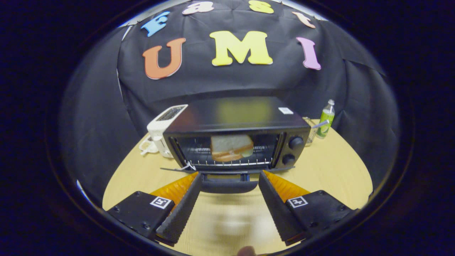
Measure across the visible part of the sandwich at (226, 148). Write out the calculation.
Actual size ≈ 10.4 cm
Edges: (210, 149), (253, 147)
Size in the image = √((253 − 210)² + (149 − 147)²) = 43 px
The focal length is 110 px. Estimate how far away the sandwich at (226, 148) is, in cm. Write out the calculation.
Distance from the camera = focal length × actual size / size in the image = 110 × 10.4 / 43 = 26.6 cm
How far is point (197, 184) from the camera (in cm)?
12.1
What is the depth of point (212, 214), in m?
0.195
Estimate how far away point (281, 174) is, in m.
0.293
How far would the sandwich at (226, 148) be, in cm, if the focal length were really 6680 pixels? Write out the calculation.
Distance from the camera = focal length × actual size / size in the image = 6680 × 10.4 / 43 = 1615.6 cm
